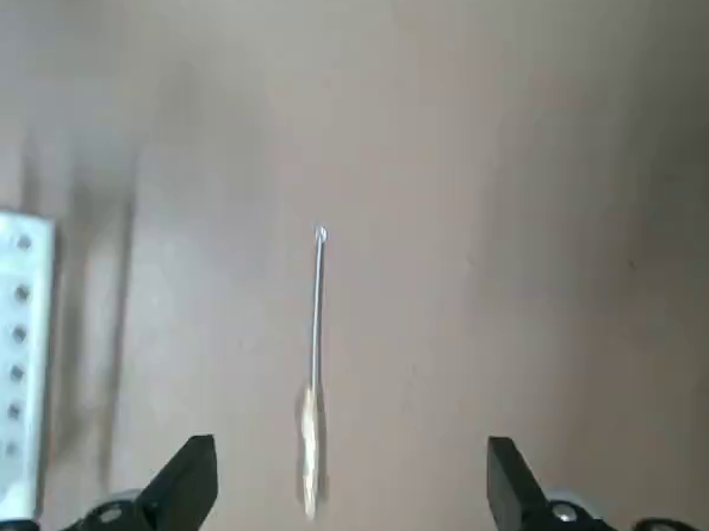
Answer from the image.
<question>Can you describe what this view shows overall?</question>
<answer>A slim tool with a shiny metal shaft and a paler, thicker end lies on a plain beige surface. Two black gripper fingers reach in from the bottom corners, and a pale strip with a row of dark holes or studs is partly visible at the left edge. Soft shadows fall across the surface.</answer>
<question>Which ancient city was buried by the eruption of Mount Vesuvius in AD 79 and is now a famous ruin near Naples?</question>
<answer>It was Pompeii.</answer>
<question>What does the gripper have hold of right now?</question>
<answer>Nothing that can be seen</answer>
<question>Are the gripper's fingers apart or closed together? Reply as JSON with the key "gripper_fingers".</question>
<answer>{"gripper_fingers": "apart"}</answer>
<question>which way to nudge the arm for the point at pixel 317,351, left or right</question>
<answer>left</answer>
